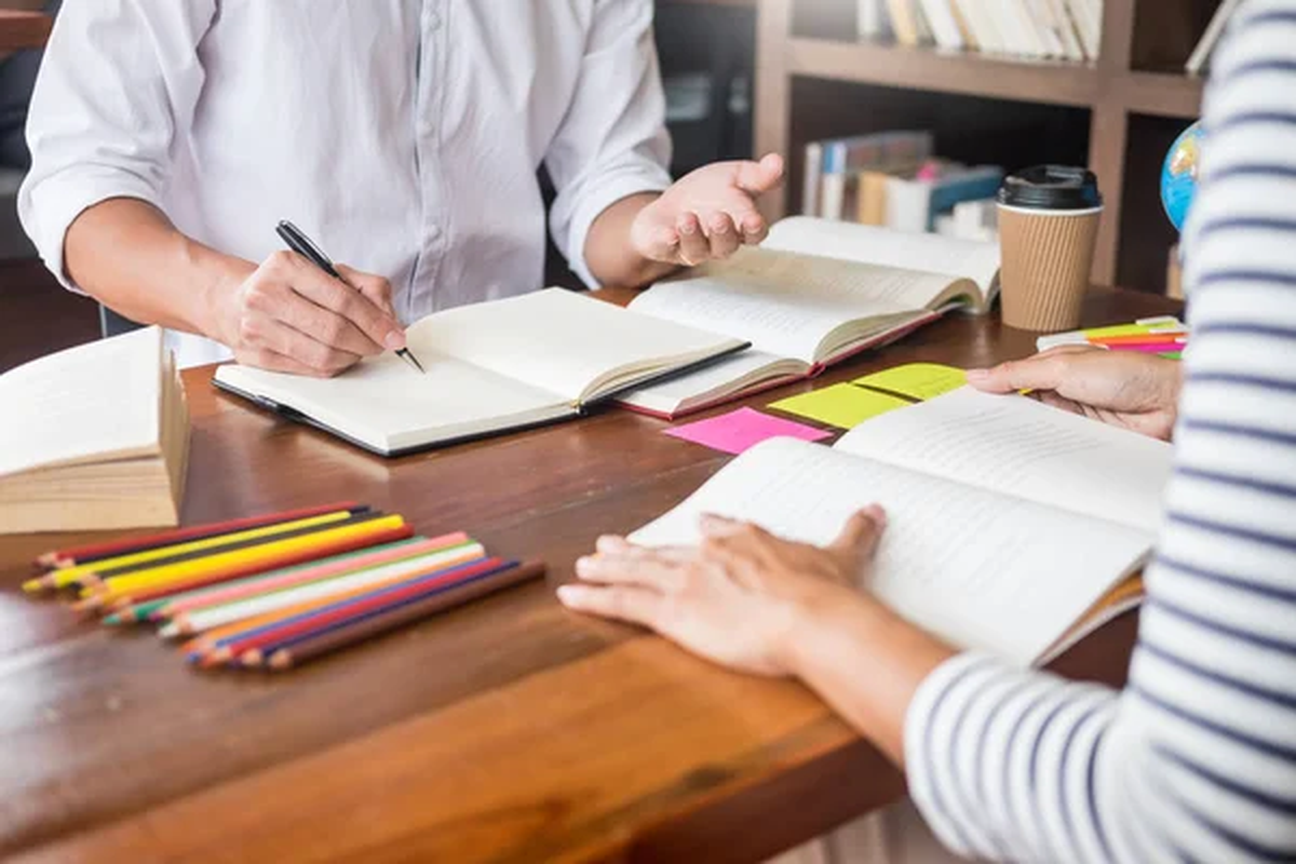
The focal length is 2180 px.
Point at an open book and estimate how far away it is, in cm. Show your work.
Pixel: (964, 515)
Edge pixels: (631, 536), (1154, 532)
Span in the image = √((1154 - 631)² + (536 - 532)²) = 523 px
True span ≈ 27.7 cm
Depth = focal length × true span / span in the image = 2180 × 27.7 / 523 = 115.5 cm
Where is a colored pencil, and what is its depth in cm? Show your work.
Pixel: (197, 547)
Edge pixels: (55, 582), (366, 513)
Span in the image = √((366 - 55)² + (582 - 513)²) = 319 px
True span ≈ 16.2 cm
Depth = focal length × true span / span in the image = 2180 × 16.2 / 319 = 110.7 cm
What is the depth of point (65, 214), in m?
1.581
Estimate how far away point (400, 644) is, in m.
1.055
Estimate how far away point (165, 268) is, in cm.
151.8
